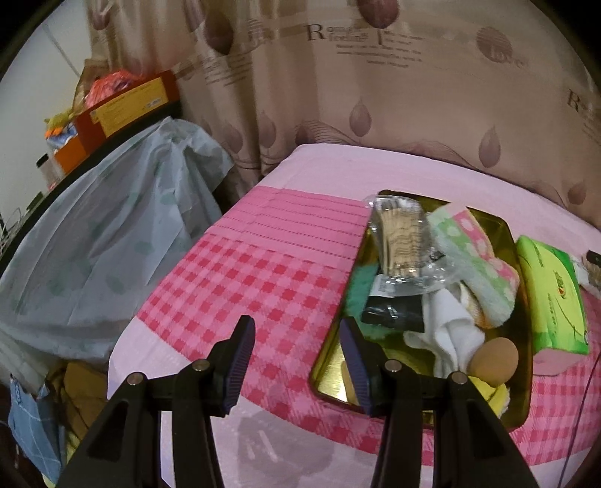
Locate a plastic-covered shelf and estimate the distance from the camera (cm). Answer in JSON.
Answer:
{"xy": [98, 233], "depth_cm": 45.7}

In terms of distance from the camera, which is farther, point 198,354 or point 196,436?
point 198,354

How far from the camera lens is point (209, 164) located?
71.6 cm

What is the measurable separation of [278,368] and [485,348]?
0.18 metres

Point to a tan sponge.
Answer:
[494,360]

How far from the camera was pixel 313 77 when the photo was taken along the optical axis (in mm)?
386

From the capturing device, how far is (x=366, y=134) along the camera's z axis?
43.9cm

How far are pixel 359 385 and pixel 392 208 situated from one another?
0.18 meters

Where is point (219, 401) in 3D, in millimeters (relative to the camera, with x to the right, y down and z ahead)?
(-26, 48, 63)

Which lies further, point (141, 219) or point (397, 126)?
point (141, 219)

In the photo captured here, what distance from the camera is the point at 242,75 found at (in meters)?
0.39

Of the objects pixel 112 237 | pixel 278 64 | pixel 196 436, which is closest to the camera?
pixel 196 436

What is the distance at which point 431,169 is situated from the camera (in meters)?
0.36

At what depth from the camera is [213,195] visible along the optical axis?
87.4 centimetres

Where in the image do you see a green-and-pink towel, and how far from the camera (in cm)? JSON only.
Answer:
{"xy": [473, 259], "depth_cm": 15.3}

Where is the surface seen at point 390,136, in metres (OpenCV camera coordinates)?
(0.199, -0.258, 0.412)

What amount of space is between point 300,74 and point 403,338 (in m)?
0.52

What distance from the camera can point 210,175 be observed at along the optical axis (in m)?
0.76

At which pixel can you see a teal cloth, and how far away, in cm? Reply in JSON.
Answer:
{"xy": [359, 289], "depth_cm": 19.1}

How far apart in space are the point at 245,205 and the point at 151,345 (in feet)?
0.82

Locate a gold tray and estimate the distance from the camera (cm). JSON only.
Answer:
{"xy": [332, 379], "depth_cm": 16.6}

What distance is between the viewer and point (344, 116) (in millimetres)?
433

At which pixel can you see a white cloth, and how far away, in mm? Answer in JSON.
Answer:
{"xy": [447, 330], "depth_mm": 131}
